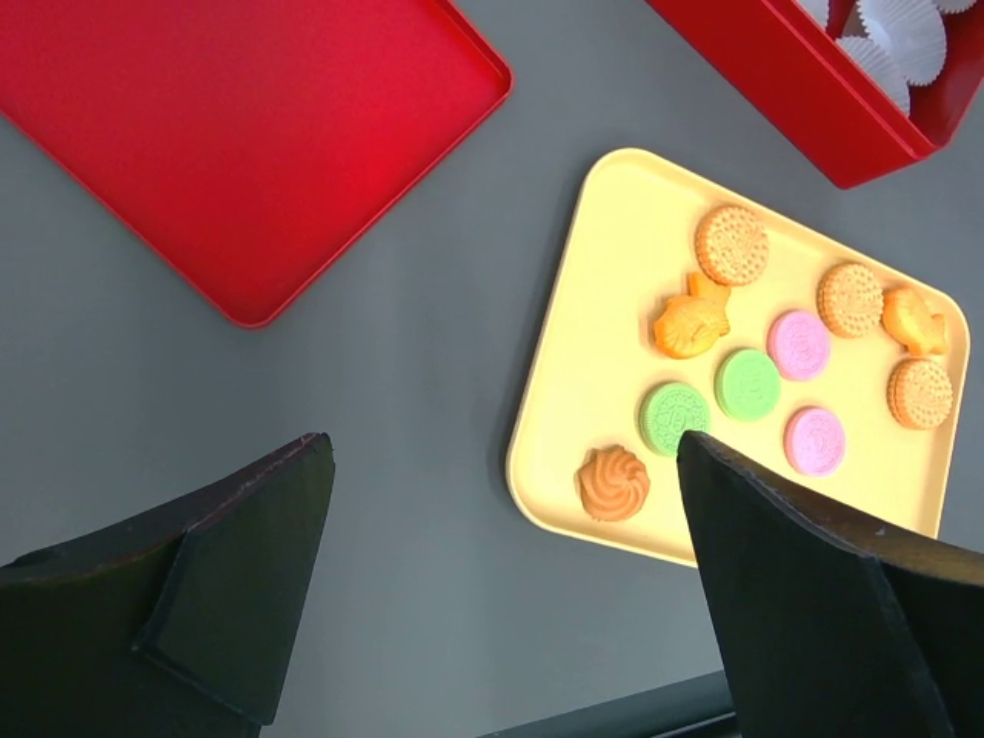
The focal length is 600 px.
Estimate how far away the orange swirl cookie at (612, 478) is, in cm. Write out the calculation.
Real size ≈ 3.9 cm
Edges: (607, 449), (620, 520)
Apparent size = sqrt((620 - 607)^2 + (520 - 449)^2) = 72 px
Distance = focal length * real size / apparent size = 600 * 3.9 / 72 = 32.5 cm
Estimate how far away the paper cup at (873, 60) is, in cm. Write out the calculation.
Real size ≈ 5.5 cm
Edges: (851, 37), (909, 98)
Apparent size = sqrt((909 - 851)^2 + (98 - 37)^2) = 84 px
Distance = focal length * real size / apparent size = 600 * 5.5 / 84 = 39.3 cm
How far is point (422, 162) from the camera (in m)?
0.318
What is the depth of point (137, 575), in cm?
7.2
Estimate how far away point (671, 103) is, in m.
0.366
